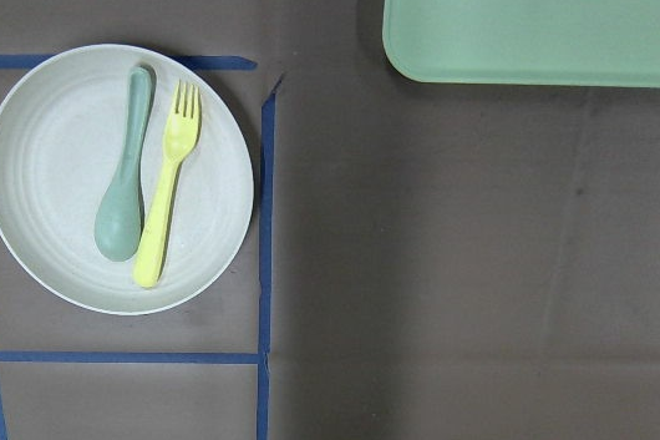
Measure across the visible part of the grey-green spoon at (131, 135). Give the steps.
True size ≈ 15.4 cm
Edge pixels: (113, 261), (141, 66)
Size in pixels = sqrt((141 - 113)^2 + (261 - 66)^2) = 197 px
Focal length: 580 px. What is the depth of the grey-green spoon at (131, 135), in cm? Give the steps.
Distance = focal length * true size / size in pixels = 580 * 15.4 / 197 = 45.3 cm
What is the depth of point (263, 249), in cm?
47.7
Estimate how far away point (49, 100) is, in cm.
43.7
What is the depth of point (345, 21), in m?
0.420
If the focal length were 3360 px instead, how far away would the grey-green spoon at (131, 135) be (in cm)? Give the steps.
Distance = focal length * true size / size in pixels = 3360 * 15.4 / 197 = 262.7 cm
